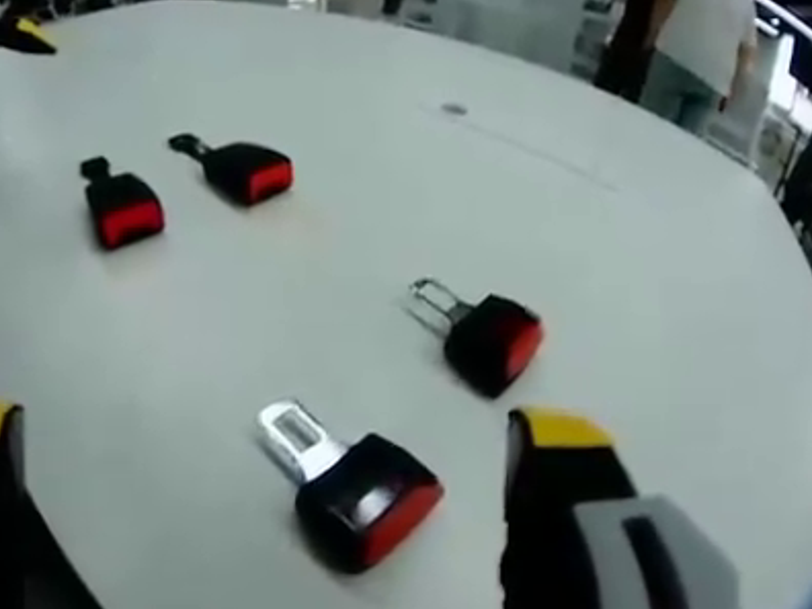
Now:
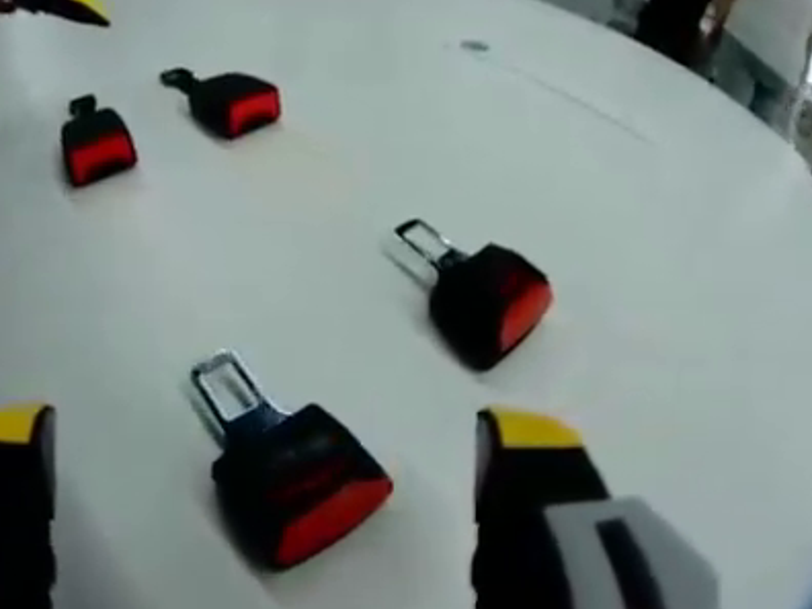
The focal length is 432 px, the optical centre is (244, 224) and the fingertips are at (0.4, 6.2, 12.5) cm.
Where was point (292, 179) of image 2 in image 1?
[309, 243]
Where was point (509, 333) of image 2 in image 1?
[512, 366]
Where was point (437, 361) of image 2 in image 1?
[454, 394]
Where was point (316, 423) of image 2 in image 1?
[377, 448]
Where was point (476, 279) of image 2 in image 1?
[482, 325]
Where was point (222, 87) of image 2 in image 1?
[235, 156]
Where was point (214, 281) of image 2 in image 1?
[257, 338]
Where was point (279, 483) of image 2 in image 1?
[352, 500]
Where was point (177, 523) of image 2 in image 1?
[261, 545]
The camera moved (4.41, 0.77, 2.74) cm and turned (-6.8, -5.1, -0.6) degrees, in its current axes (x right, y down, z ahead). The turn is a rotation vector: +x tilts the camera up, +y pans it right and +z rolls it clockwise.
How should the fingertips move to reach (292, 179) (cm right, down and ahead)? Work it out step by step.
In image 1: (309, 243)
Lens distortion: small
Without the rotation = (309, 243) rotated by (6.8, 5.1, 0.6) degrees = (349, 192)
Disparity in x = 349 − 292 = 57 px
Pixels from centre = 349 − 244 = 105 px
Depth = (focal length × move right − pixels from centre × move ahead) ÷ disparity = (432 × 4.41 − 105 × 2.74) ÷ 57 = (1905.12 − 287.7) ÷ 57 = 1617.42 ÷ 57 = 28.4 cm
Right of the camera = (x − centre x) × depth ÷ focal length = (292 − 244) × 28.4 ÷ 432 = 3.2 cm
Down from the camera = (y − centre y) × depth ÷ focal length = (179 − 224) × 28.4 ÷ 432 = -3.0 cm
Offset = (right, down, depth) − fingertips = (3.2, -3.0, 28.4) − (0.4, 6.2, 12.5) = (2.8, -9.2, 15.9) cm
Between the fingers? no
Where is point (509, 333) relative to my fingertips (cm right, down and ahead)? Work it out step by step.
In image 1: (512, 366)
Lens distortion: too large to triangulate
Depth ≈ 15.1 cm
Right of the camera ≈ 11.0 cm
Down from the camera ≈ 4.5 cm
Offset = (right, down, depth) − fingertips = (11.0, 4.5, 15.1) − (0.4, 6.2, 12.5) = (10.6, -1.7, 2.6) cm
Between the fingers? no
